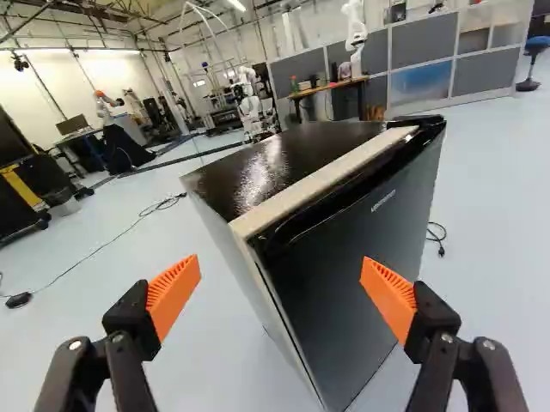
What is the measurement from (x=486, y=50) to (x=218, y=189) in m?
4.25

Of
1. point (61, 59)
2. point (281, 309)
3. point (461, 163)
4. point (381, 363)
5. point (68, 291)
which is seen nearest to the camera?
point (281, 309)

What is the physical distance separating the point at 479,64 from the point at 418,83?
2.598 feet

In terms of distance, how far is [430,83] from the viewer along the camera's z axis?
2969 millimetres

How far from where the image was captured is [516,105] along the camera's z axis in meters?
2.55

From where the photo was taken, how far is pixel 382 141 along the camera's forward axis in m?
0.41

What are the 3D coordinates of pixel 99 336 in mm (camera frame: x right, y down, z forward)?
(-1045, 684, 1125)

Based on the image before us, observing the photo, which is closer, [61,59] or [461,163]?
[461,163]

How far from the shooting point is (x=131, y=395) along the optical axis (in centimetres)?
7.7

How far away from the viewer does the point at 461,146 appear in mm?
2007

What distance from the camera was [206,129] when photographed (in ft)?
18.52

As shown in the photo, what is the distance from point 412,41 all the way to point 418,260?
11.670 feet

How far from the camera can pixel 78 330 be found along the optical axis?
3.925 ft

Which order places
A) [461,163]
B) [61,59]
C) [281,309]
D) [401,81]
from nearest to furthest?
1. [281,309]
2. [461,163]
3. [401,81]
4. [61,59]

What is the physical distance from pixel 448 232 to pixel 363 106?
97.62 inches

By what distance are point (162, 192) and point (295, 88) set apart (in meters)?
2.40

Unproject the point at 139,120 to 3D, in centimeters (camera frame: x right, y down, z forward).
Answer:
(-399.1, -261.9, 556.9)

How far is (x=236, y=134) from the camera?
16.457 feet

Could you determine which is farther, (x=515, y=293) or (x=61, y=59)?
(x=61, y=59)

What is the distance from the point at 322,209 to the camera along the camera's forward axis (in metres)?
0.29

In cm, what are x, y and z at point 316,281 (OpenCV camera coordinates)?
(5.0, 10.4, 32.1)

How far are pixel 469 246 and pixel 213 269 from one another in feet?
4.89

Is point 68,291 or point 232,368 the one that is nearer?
point 232,368
